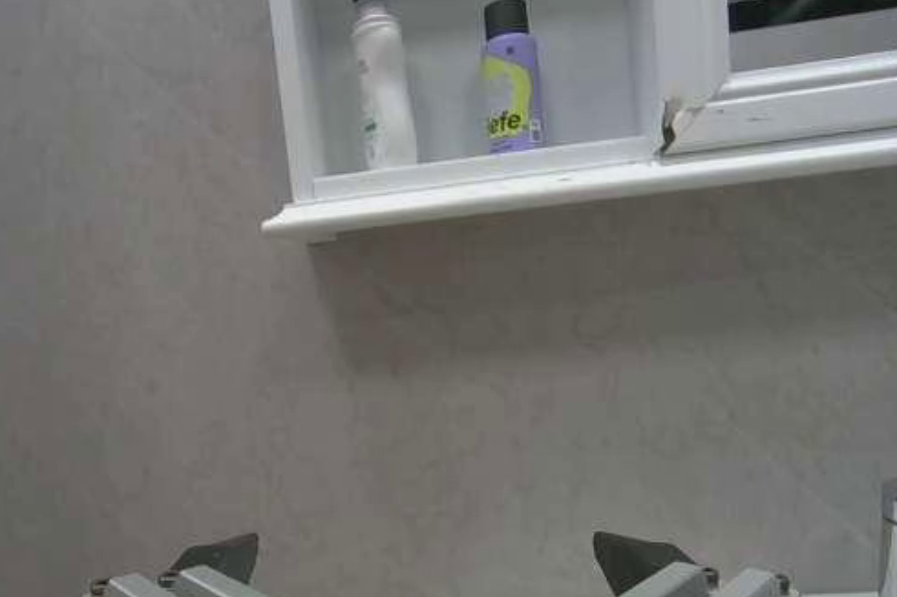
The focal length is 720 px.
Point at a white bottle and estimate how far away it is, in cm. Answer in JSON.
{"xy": [390, 125], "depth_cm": 56.6}
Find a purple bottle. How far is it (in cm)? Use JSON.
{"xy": [516, 125], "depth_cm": 55.5}
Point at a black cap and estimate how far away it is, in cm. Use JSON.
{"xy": [506, 17], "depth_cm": 55.1}
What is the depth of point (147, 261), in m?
0.69
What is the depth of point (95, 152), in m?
0.68
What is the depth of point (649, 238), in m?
0.62
